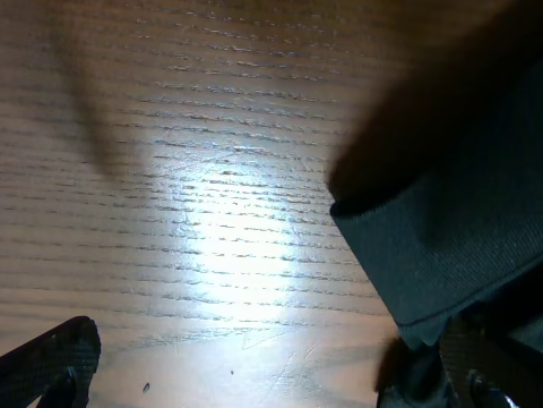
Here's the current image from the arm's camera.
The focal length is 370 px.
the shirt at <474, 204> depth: 0.112 m.
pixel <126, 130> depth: 0.112 m.
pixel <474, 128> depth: 0.114 m.
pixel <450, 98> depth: 0.118 m.
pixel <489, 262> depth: 0.117 m.
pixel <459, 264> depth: 0.118 m.
